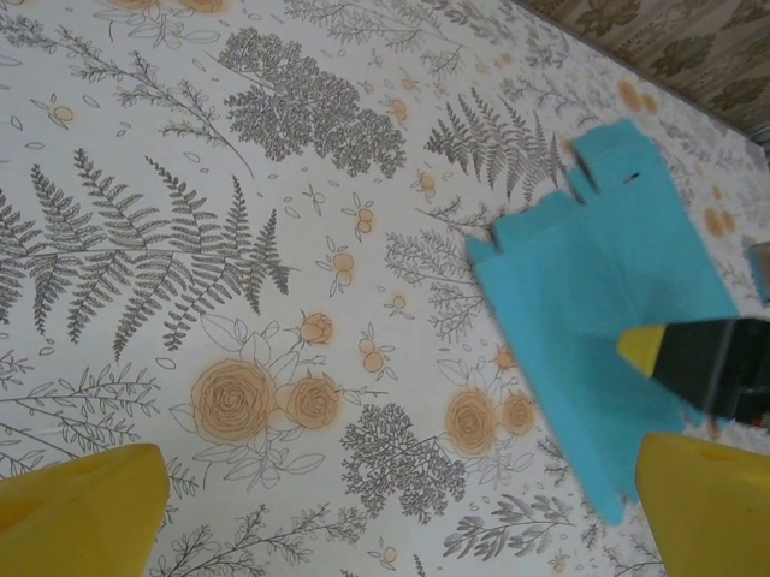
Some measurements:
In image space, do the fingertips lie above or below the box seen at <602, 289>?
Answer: below
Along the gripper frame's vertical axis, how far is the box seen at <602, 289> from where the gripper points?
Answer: 0.101 m down
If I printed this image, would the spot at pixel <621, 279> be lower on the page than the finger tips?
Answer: no
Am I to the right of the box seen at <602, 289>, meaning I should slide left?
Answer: no
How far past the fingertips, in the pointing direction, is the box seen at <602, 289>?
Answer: ~0.287 m
